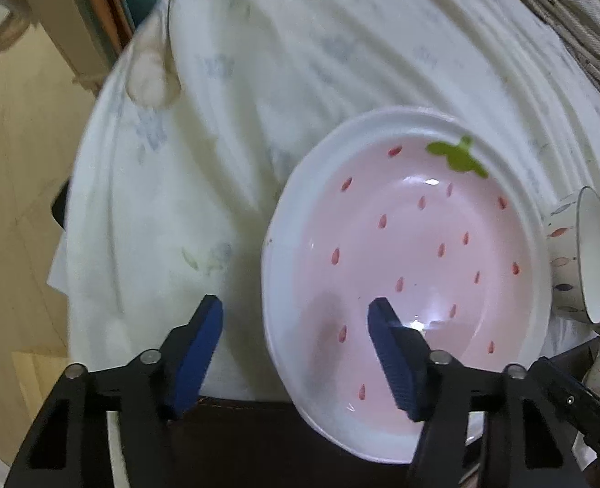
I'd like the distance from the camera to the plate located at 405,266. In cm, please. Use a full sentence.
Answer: In this image, the depth of the plate located at 405,266 is roughly 14.9 cm.
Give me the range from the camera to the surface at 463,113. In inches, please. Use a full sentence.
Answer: Measured from the camera, the surface at 463,113 is 6.7 in away.
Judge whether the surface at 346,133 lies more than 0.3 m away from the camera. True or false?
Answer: False
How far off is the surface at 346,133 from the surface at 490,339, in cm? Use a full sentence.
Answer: The direct distance between the surface at 490,339 and the surface at 346,133 works out to 16.4 cm.
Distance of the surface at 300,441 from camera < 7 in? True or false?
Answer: True
